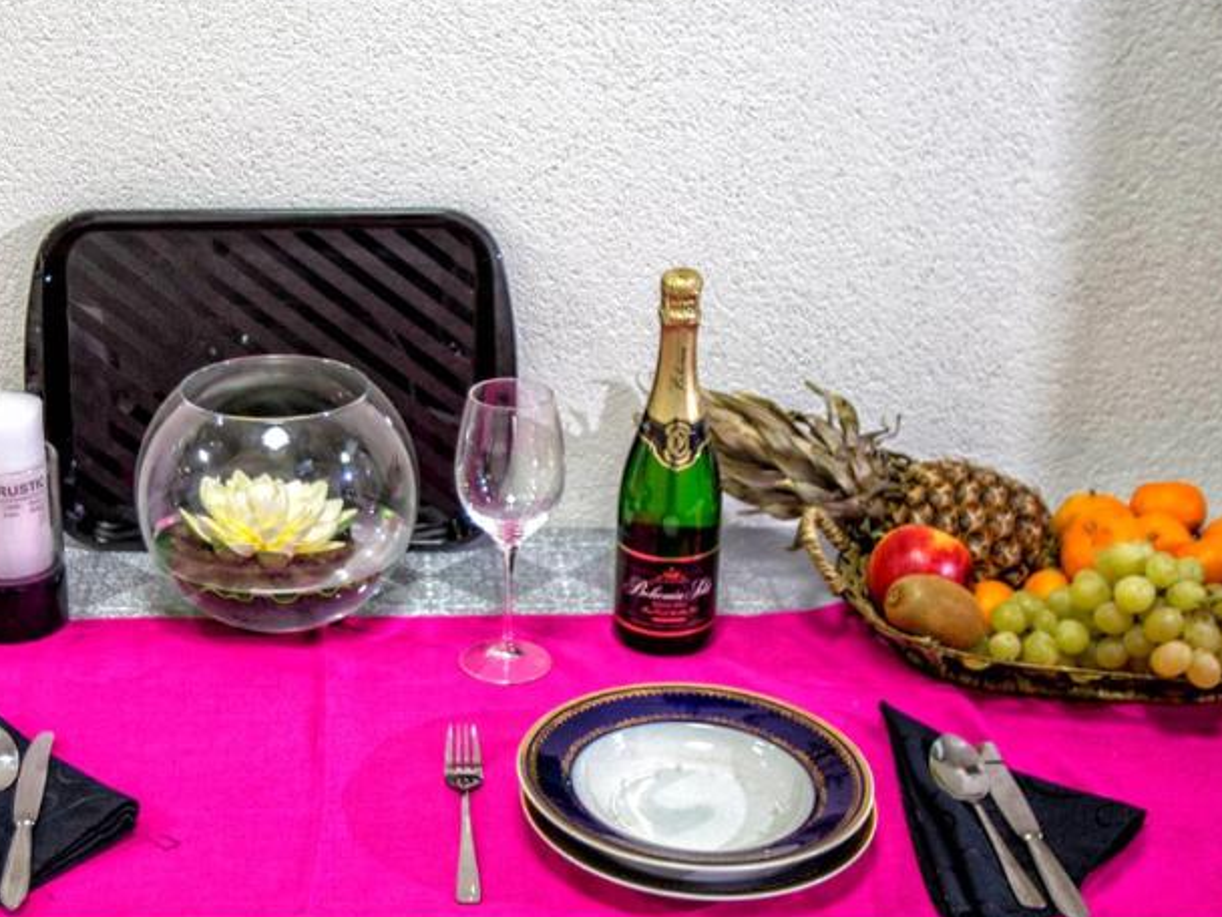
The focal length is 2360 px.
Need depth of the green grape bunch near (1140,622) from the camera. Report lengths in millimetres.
I'd estimate 1747 mm.
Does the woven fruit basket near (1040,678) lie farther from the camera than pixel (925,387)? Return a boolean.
false
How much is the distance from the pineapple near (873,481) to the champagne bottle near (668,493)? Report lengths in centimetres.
My estimate is 18.3 cm.
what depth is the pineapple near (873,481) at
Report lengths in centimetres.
194.3 cm or so.
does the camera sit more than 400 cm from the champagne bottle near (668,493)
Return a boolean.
false
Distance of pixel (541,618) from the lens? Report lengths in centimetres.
I'd estimate 191.7 cm.
